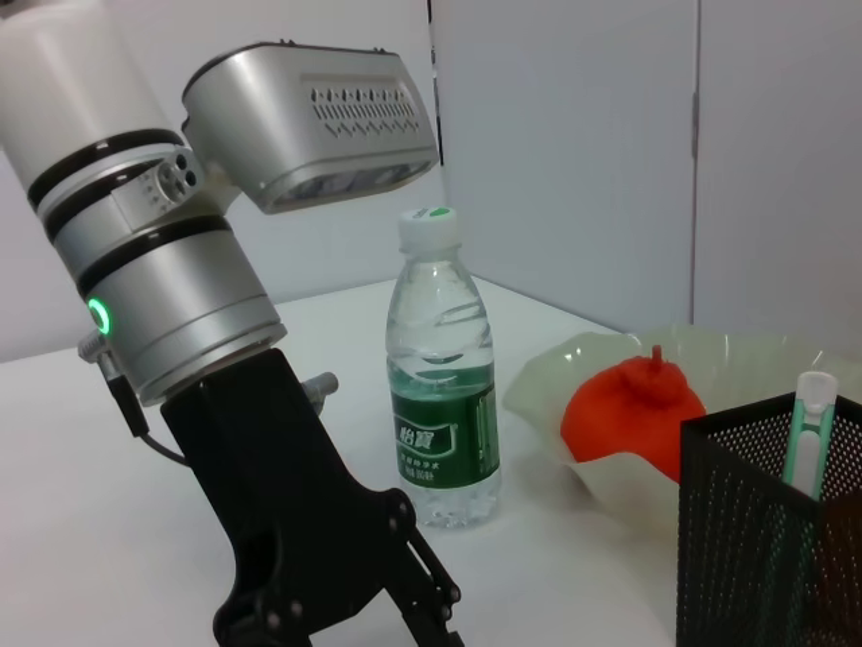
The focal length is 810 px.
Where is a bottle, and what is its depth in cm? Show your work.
Location: (438, 330)
Edges: (431, 209), (450, 526)
Span in the image = √((450 - 431)² + (526 - 209)²) = 318 px
Physical span ≈ 17.9 cm
Distance from the camera = focal length · physical span / span in the image = 810 · 17.9 / 318 = 45.6 cm
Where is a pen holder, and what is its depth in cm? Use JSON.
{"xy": [771, 556], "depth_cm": 29.4}
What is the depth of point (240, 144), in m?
0.25
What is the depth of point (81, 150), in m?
0.26
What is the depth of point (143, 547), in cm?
47.5
